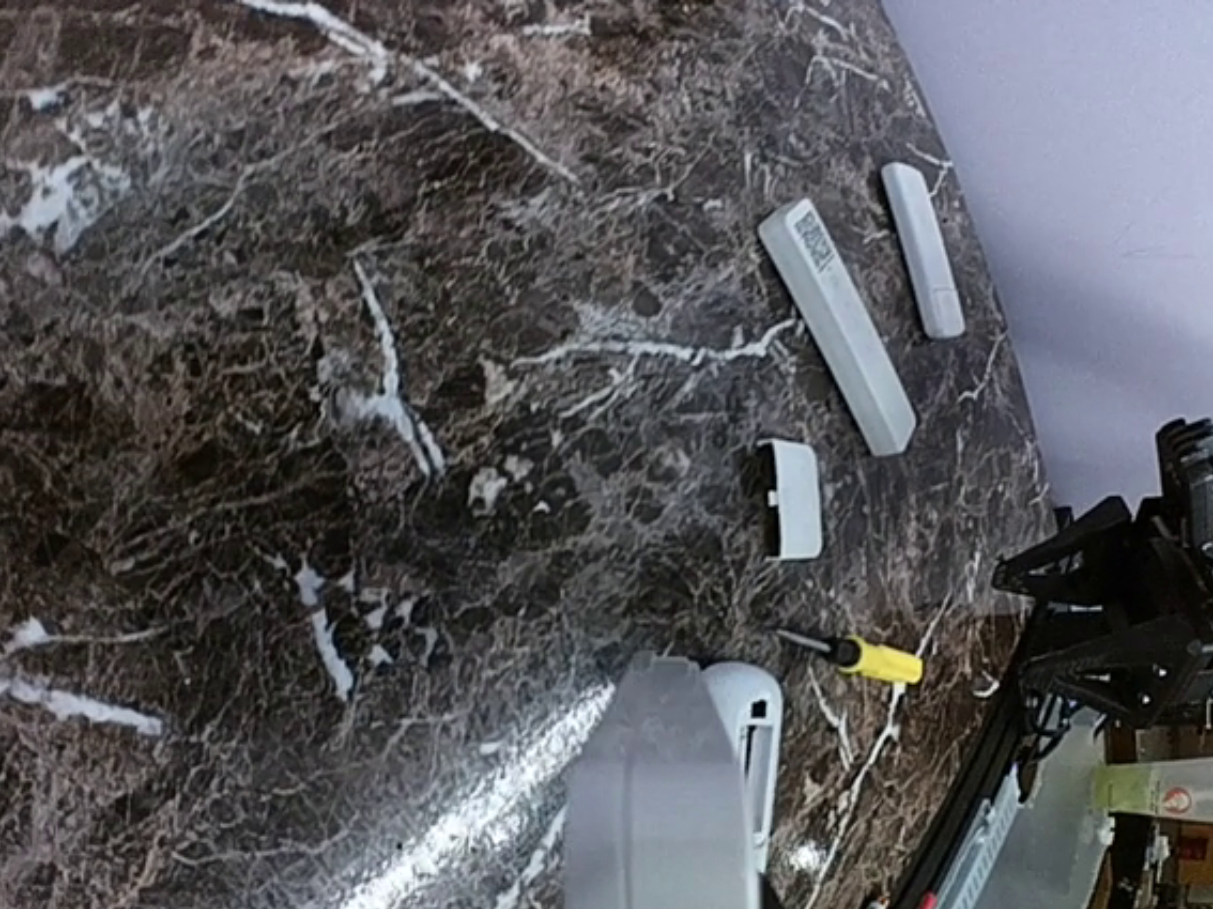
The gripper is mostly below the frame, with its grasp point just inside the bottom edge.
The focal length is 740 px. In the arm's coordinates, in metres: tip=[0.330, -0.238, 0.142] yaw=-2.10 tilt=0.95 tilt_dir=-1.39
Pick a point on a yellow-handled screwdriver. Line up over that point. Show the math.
Yellow-handled screwdriver: at (850, 653)
Where the gripper would land: (331, 762)
Offset right in the image ~ 0.246 m
Offset up in the image ~ 0.021 m
Image right, in the arm's axes = (cos(yaw), sin(yaw)) = (cos(-2.10), sin(-2.10)) = (-0.505, -0.863)
Image up, in the arm's axes = (-sin(yaw), cos(yaw)) = (0.863, -0.505)
Move = offset right * image right + offset up * image up = 0.246 * (-0.505, -0.863) + 0.021 * (0.863, -0.505) = (-0.106, -0.223) m
New position = tip + move = (0.330, -0.238) + (-0.106, -0.223) = (0.224, -0.461) m
Distance to move = sqrt((-0.106)**2 + (-0.223)**2) = 0.247 m
Lined up already (within 0.02 m)? 0.247 >= 0.02, so no
